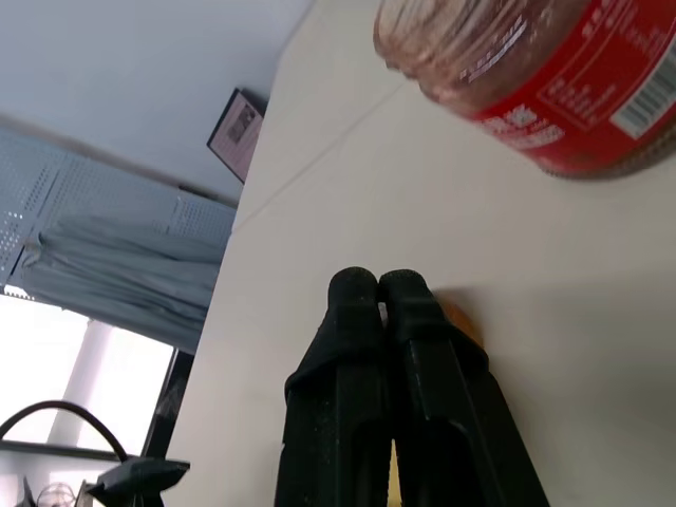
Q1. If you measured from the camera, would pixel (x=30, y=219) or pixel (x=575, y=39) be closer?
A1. Pixel (x=575, y=39).

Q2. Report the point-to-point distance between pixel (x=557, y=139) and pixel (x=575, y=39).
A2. 2.9 cm.

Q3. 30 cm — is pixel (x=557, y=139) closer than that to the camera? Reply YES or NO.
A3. YES.

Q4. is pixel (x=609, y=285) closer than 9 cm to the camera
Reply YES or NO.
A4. NO.

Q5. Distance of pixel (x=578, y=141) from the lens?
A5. 12.0 cm.

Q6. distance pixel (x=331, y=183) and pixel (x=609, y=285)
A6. 26.5 cm.

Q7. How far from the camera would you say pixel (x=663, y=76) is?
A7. 10.9 cm.

